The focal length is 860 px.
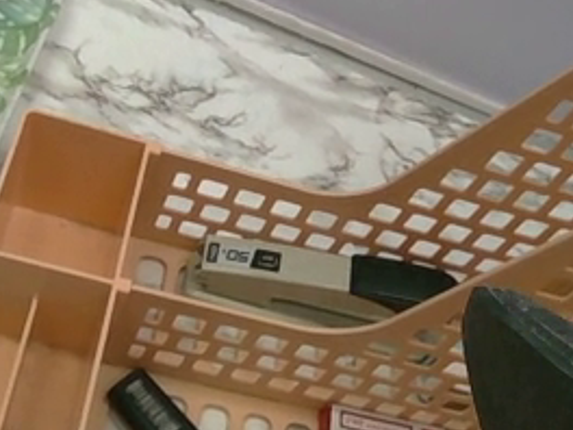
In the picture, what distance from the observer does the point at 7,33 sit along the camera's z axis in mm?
540

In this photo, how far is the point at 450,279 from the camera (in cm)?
48.0

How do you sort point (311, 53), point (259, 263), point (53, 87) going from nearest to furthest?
point (259, 263)
point (53, 87)
point (311, 53)

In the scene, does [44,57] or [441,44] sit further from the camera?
[441,44]

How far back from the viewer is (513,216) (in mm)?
447

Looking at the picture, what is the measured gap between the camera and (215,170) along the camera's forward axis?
0.436 m

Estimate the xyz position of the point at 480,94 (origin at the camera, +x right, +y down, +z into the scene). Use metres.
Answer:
(0.152, -0.095, 0.676)

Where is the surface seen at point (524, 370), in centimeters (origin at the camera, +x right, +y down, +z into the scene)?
(3.3, 2.2, 12.1)

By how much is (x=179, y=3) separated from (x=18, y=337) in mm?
295

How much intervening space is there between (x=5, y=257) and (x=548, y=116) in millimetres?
248

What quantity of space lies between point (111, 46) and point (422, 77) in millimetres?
240

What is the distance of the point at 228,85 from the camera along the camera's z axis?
0.589m

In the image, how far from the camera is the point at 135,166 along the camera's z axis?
439 mm

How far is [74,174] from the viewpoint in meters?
0.451

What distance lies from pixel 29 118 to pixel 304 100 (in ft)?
0.789

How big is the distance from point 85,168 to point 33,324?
86 millimetres

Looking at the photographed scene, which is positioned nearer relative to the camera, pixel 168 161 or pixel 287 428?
pixel 168 161

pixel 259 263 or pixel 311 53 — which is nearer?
pixel 259 263

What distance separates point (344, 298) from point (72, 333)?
146mm

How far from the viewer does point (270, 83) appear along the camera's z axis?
603mm

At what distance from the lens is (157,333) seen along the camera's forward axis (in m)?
0.417

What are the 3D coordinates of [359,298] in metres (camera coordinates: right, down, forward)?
(0.039, 0.045, 0.466)

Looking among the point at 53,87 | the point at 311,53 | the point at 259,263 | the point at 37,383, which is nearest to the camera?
the point at 37,383
